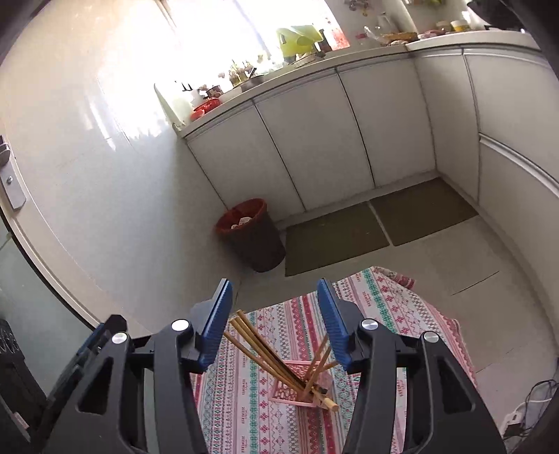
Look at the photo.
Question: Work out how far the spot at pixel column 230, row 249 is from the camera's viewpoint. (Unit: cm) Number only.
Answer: 110.1

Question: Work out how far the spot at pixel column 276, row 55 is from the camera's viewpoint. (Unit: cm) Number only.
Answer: 113.7

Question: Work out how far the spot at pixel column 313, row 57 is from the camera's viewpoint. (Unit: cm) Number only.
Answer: 98.4

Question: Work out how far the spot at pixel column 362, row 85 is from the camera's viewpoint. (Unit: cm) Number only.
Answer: 73.7

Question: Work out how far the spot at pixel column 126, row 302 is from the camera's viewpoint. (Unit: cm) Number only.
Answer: 47.5

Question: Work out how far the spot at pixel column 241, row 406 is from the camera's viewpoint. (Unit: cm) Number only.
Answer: 34.2

